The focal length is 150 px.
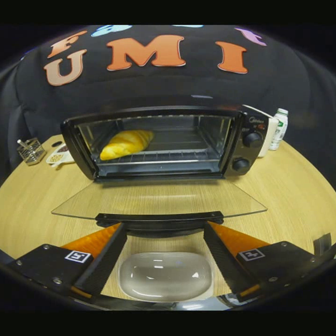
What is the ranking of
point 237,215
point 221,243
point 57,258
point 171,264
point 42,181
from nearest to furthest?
point 57,258, point 221,243, point 171,264, point 237,215, point 42,181

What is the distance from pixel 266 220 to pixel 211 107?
250 millimetres

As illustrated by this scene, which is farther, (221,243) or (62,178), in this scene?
(62,178)

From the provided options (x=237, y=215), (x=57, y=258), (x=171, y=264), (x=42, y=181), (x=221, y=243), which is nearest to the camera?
(x=57, y=258)

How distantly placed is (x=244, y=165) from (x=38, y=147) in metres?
0.743

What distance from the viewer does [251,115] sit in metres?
0.197

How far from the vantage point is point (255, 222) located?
0.755 ft

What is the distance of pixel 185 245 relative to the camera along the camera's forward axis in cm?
21.0

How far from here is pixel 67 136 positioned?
236mm

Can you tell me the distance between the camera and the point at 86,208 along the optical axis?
0.276 m

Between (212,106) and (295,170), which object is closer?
(212,106)

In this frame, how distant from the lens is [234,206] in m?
0.265

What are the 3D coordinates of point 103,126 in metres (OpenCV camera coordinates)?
(-0.156, -0.117, 0.337)

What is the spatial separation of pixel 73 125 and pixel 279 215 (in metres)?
0.439

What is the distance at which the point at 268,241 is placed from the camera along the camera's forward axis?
0.631ft

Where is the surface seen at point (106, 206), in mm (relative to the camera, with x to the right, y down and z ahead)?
(-124, 89, 281)

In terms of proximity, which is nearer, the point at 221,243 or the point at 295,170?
the point at 221,243

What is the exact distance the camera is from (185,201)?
11.23 inches

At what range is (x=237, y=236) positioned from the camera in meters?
0.104

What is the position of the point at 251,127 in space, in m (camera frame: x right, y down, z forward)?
(0.133, -0.075, 0.210)

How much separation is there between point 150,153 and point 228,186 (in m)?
0.186

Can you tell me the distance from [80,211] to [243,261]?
0.308 meters

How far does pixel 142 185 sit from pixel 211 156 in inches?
6.42
